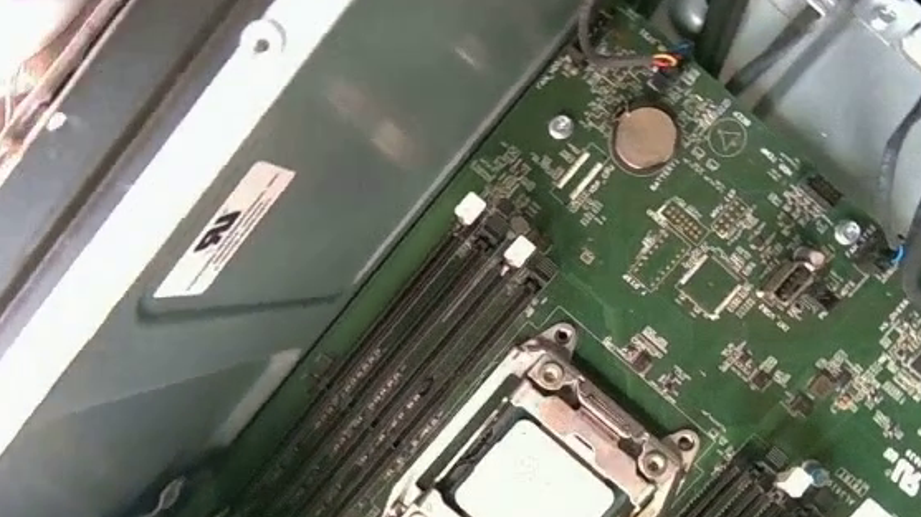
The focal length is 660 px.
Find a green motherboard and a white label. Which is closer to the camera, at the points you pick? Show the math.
Green motherboard: pixel (728, 294), depth ≈ 22.3 cm
White label: pixel (265, 184), depth ≈ 11.7 cm
Comparison: 11.7 < 22.3
Closer: white label
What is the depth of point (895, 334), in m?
0.22
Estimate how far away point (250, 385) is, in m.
0.23
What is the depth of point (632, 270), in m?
0.22
